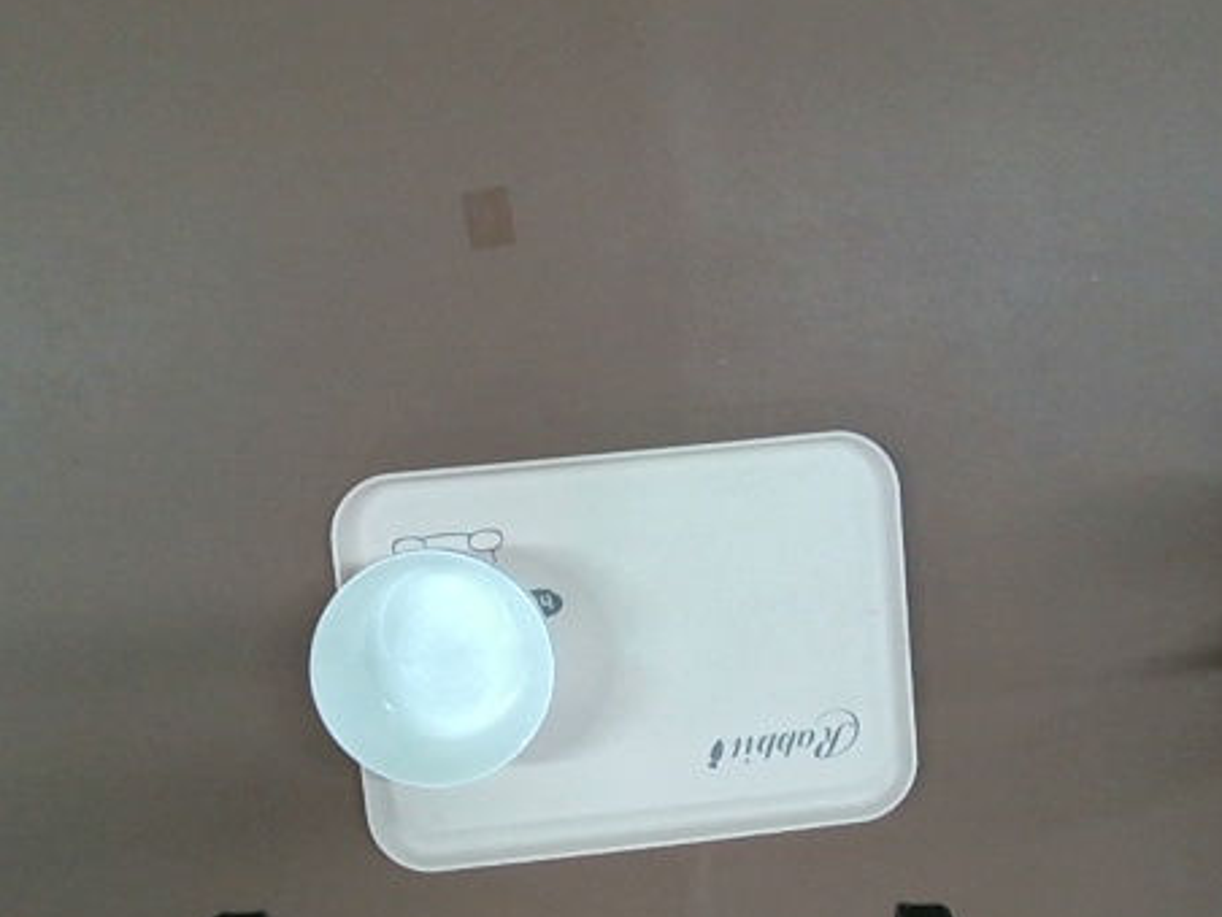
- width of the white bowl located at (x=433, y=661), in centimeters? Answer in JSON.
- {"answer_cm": 11.9}
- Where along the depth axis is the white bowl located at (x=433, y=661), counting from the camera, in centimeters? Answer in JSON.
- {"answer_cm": 55.7}
